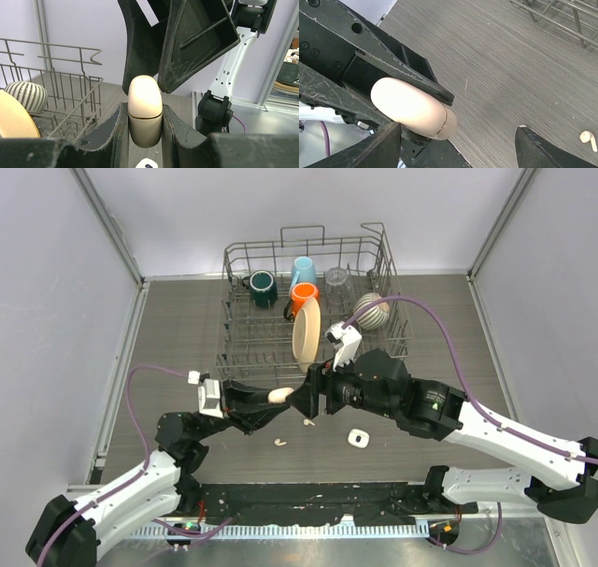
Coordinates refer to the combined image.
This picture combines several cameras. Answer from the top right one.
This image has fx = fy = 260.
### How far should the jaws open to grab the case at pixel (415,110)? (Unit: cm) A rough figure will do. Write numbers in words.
two centimetres

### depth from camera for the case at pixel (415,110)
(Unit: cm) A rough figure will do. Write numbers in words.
fourteen centimetres

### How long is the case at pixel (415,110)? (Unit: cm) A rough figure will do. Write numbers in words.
six centimetres

